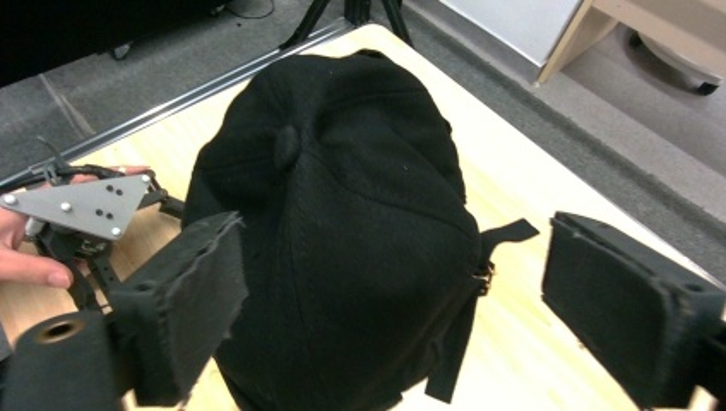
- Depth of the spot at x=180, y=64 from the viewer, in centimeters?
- 142.4 cm
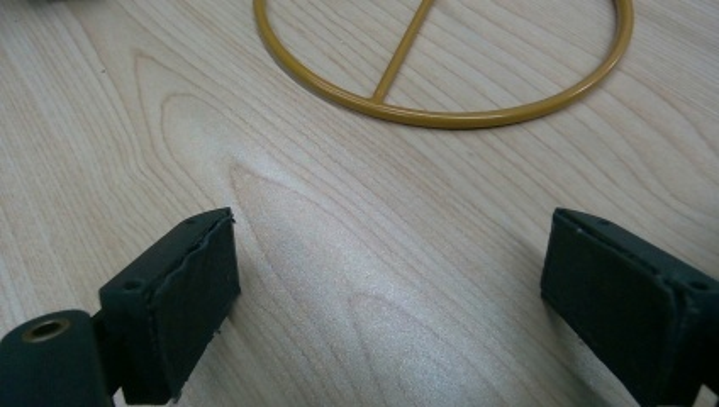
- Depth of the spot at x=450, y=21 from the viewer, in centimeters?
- 15.4 cm
